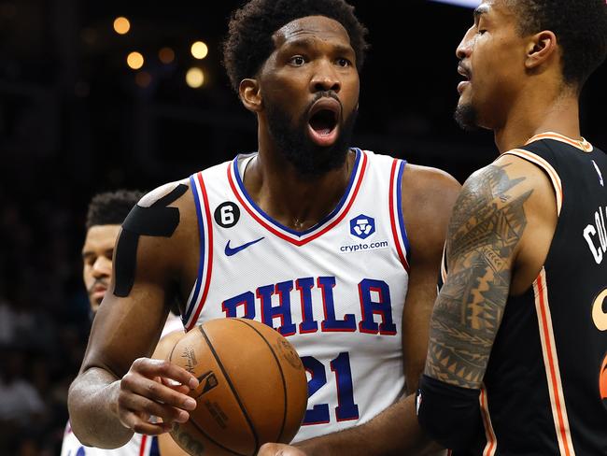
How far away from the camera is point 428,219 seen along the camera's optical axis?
687cm

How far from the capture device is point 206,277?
691 centimetres

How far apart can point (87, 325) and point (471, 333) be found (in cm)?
1686

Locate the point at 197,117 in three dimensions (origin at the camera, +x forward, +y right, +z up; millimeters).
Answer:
(28031, -1391, 1453)

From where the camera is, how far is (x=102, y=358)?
266 inches

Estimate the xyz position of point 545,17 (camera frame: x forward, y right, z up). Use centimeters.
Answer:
(560, 64, 55)

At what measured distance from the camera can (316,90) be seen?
6895 millimetres

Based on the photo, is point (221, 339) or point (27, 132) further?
point (27, 132)

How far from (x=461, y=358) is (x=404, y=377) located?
69.3 inches

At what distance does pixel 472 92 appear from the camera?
5.82 m

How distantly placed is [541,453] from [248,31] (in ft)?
8.94

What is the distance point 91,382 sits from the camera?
654 centimetres

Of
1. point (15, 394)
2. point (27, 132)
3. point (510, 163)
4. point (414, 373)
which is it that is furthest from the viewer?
point (27, 132)

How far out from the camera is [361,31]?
7.56m

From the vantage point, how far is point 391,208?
6996mm

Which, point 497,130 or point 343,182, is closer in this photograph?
point 497,130

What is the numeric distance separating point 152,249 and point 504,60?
5.46ft

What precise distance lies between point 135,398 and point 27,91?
71.3ft

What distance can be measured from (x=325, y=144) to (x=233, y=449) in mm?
1450

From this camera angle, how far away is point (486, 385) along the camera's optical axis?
17.5 ft

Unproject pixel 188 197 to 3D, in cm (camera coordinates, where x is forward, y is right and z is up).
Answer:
(714, -39, 10)

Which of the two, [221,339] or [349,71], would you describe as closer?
[221,339]

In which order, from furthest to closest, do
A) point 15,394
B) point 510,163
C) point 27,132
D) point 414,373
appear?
point 27,132 > point 15,394 > point 414,373 > point 510,163
